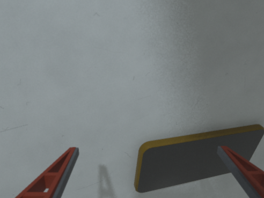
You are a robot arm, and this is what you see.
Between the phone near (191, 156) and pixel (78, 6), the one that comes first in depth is pixel (78, 6).
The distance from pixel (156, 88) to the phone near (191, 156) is 95 mm.
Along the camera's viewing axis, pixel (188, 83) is 169 mm out.
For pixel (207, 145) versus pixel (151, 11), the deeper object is pixel (207, 145).
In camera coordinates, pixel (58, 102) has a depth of 144 mm.
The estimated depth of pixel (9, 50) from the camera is 116 mm.
